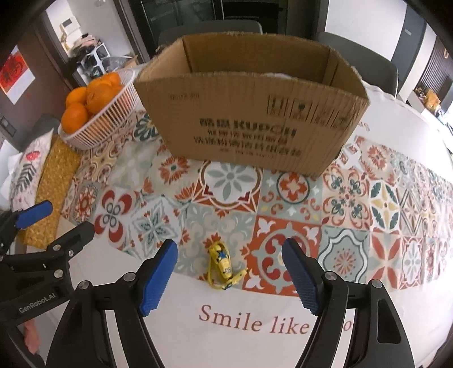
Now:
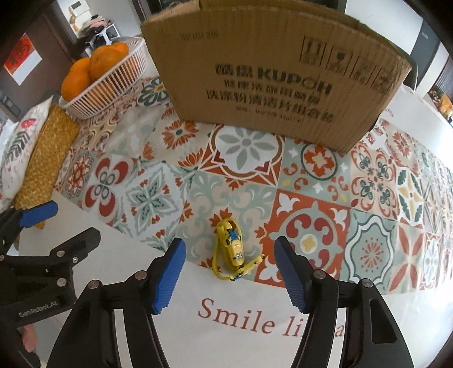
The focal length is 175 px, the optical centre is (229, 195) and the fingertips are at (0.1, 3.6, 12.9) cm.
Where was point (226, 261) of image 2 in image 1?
[218, 275]
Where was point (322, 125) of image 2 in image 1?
[293, 158]
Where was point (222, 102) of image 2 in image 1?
[207, 145]
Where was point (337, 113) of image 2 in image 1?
[304, 149]
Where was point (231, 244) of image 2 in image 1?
[221, 262]
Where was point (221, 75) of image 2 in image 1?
[205, 126]
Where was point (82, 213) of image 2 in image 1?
[92, 239]
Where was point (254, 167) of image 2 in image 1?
[237, 197]
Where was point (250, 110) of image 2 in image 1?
[231, 151]
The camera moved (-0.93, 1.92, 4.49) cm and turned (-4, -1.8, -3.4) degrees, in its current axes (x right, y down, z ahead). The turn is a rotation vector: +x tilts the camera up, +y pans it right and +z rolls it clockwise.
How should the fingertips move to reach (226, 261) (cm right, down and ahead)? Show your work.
Match in image 1: (218, 275)
Lens distortion: small
Corrected for the turn = (218, 275) rotated by (4, 1.8, 3.4) degrees = (220, 260)
Parallax in x = 220 - 226 = -6 px, too small to triangulate
Estimated depth ~ 15.2 cm
Right of the camera ~ -0.2 cm
Down from the camera ~ 6.1 cm
Offset = (right, down, depth) - fingertips = (-0.2, 6.1, 15.2) - (0.1, 3.6, 12.9) = (-0.3, 2.5, 2.3) cm
Would closing now pinch that exact spot? no
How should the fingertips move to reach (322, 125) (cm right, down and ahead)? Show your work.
Match in image 1: (293, 158)
Lens distortion: too large to triangulate
Estimated depth ~ 15.5 cm
Right of the camera ~ 9.9 cm
Down from the camera ~ -7.4 cm
Offset = (right, down, depth) - fingertips = (9.9, -7.4, 15.5) - (0.1, 3.6, 12.9) = (9.8, -11.0, 2.6) cm
Would closing now pinch that exact spot? no
